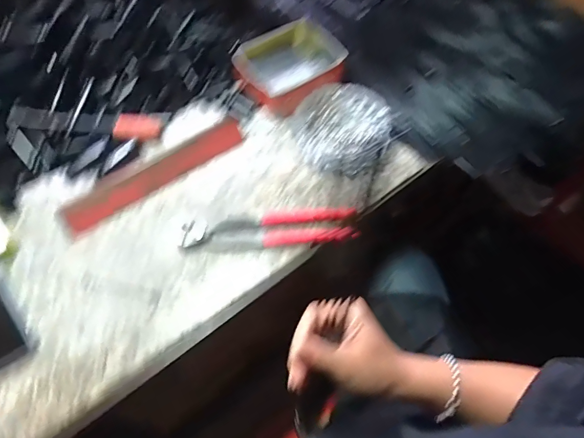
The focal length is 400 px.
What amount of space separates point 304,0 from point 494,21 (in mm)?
295

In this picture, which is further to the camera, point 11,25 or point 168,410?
point 168,410

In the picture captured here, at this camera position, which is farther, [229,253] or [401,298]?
[401,298]

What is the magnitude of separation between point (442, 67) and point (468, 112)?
7.5 cm

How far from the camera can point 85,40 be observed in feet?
1.64

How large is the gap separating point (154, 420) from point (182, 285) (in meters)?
0.46

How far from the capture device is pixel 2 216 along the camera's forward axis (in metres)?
0.44

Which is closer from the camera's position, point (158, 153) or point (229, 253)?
point (229, 253)

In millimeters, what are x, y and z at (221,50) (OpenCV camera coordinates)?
(-98, -236, 555)

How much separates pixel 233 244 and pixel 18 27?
0.38 meters

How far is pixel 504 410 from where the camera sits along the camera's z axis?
1.130ft

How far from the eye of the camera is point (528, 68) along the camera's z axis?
548mm

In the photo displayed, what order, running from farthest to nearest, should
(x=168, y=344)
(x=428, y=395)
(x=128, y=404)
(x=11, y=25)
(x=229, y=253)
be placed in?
1. (x=128, y=404)
2. (x=11, y=25)
3. (x=229, y=253)
4. (x=168, y=344)
5. (x=428, y=395)

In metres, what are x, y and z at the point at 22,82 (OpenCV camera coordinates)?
(-0.323, -0.164, 0.475)

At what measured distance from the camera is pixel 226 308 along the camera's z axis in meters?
0.41

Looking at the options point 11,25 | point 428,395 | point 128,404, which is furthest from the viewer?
point 128,404

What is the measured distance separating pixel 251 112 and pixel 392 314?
0.35 meters

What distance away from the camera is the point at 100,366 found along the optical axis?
0.37m

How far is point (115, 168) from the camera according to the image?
0.48 metres

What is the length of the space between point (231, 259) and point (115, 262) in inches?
4.80

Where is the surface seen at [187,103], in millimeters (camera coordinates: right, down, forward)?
(-145, -159, 546)

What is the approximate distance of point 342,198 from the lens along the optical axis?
1.546 feet

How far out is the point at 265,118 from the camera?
52.4cm
